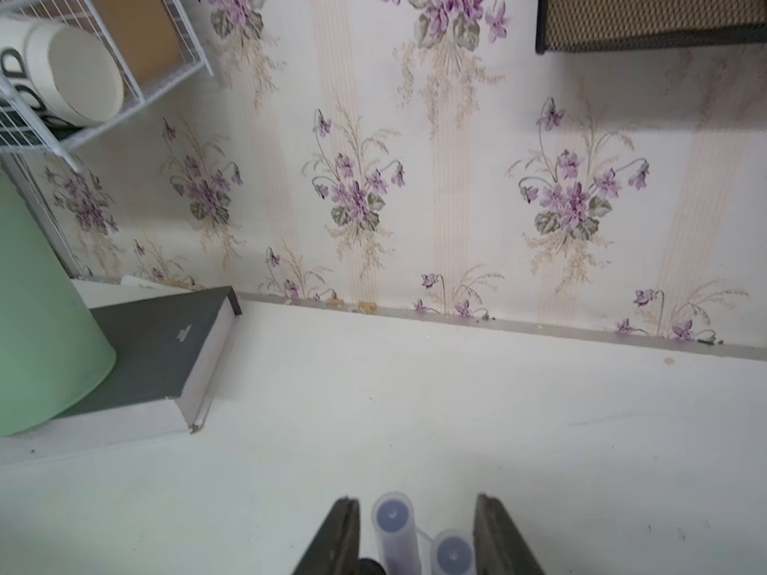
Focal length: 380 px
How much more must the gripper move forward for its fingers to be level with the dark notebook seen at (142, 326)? Around 27.0 centimeters forward.
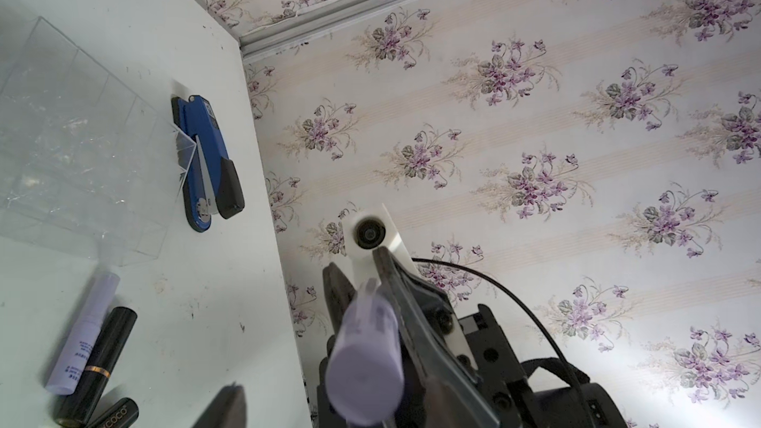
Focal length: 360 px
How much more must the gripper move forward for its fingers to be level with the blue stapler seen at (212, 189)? Around 32.4 centimeters forward.
